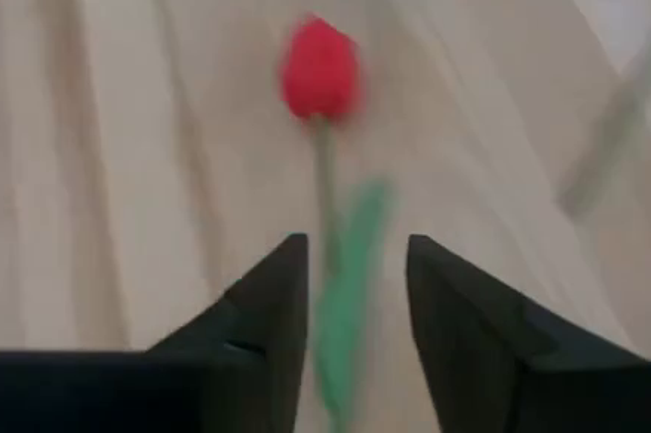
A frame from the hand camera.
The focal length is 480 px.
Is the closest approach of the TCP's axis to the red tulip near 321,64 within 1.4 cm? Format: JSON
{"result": false}
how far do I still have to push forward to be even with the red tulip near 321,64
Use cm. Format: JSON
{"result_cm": 10.1}
